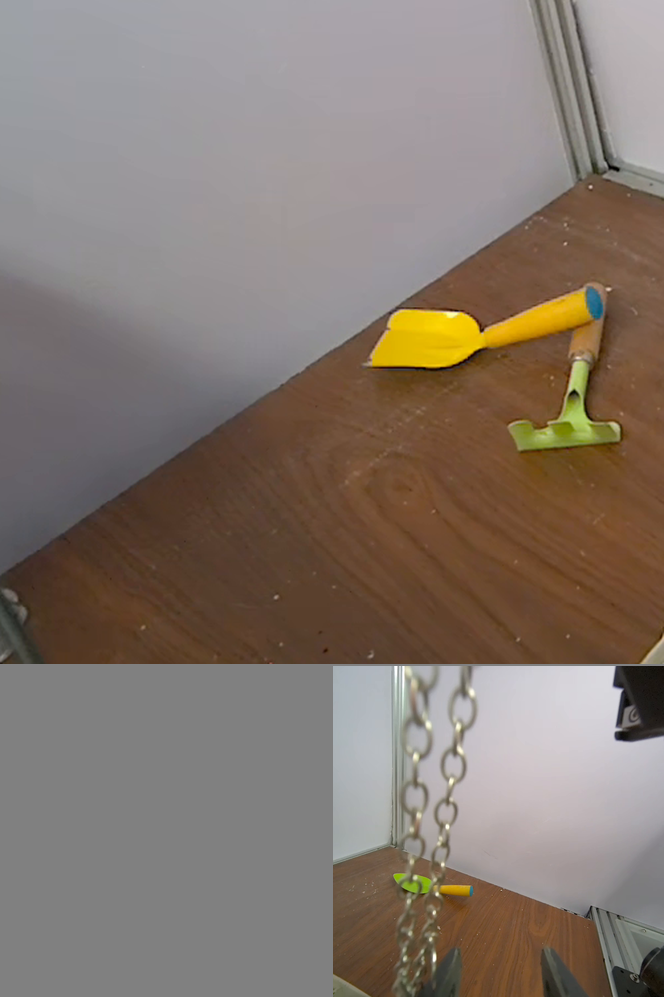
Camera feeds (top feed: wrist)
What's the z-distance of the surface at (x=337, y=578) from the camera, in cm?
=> Maybe 64.1 centimetres.
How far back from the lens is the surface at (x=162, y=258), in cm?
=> It's roughly 77.0 centimetres from the lens.
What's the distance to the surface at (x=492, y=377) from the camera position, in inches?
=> Depth: 29.2 inches.
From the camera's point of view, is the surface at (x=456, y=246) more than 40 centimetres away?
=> yes
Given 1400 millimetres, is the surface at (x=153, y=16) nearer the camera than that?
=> yes
